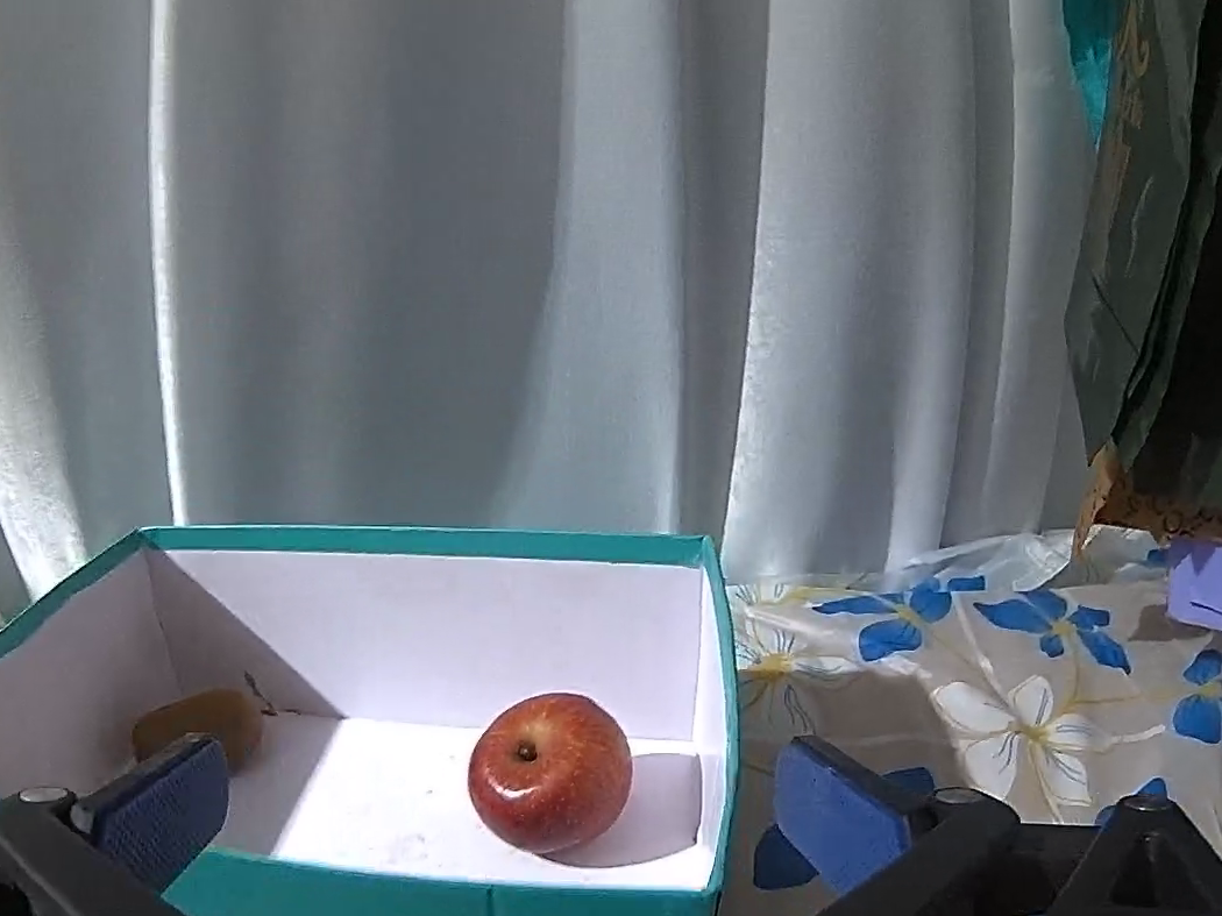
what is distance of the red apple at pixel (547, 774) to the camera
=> Around 12.7 in.
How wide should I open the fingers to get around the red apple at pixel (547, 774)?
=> Probably around 2.5 in.
